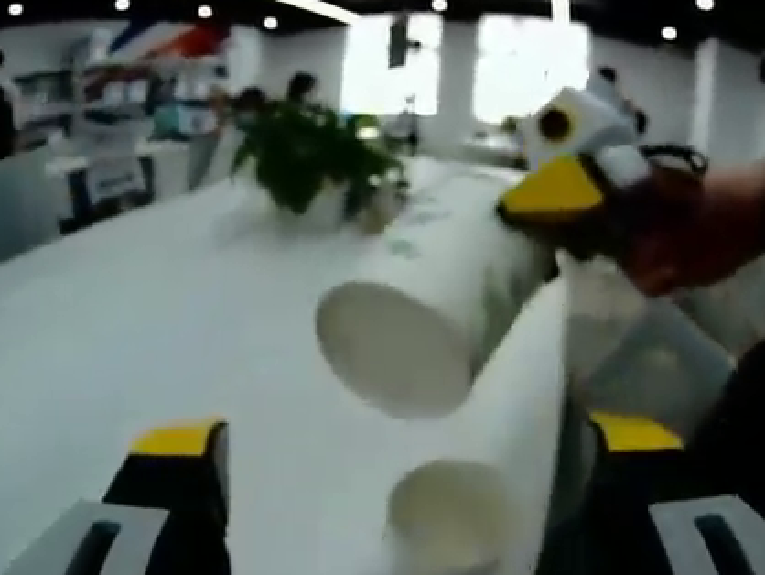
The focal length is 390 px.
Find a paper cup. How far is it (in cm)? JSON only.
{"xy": [414, 325], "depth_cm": 10.3}
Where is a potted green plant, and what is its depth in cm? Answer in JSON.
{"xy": [308, 151], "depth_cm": 76.2}
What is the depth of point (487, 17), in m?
4.493
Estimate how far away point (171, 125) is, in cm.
409.6
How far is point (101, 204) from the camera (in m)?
2.172
